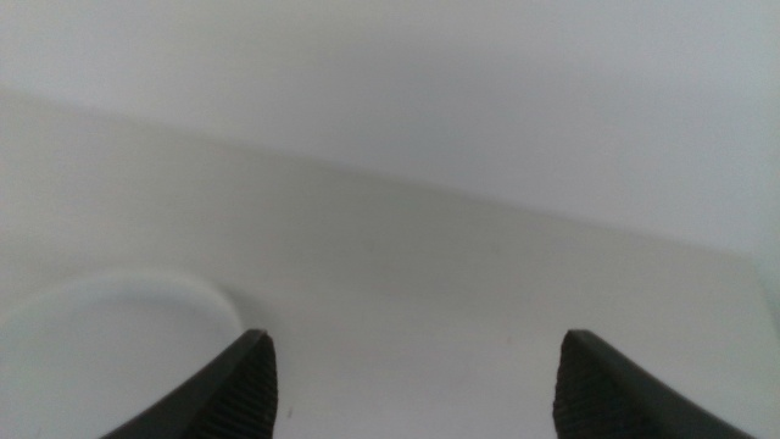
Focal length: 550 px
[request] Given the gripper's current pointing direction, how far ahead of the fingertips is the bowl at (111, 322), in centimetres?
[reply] 28.1 centimetres
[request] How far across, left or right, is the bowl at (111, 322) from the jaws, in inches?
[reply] Left: 9.0 inches
